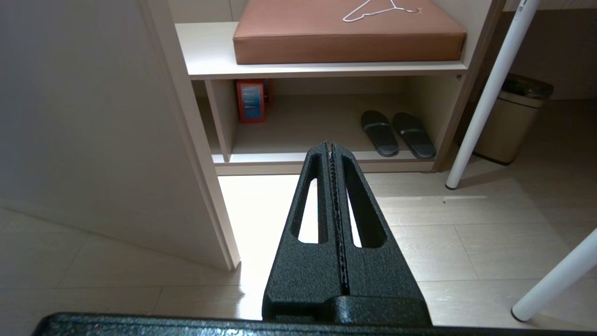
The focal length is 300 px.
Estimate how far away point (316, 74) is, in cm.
89.7
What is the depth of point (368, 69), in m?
0.891
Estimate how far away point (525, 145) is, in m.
1.198
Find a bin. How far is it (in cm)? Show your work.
Location: (525, 92)
Edges: (494, 162), (532, 78)
Size in pixels = √((532 - 494)² + (162 - 78)²) = 92 px
Real size ≈ 31.4 cm
Depth = focal length × real size / size in pixels = 300 × 31.4 / 92 = 102.4 cm
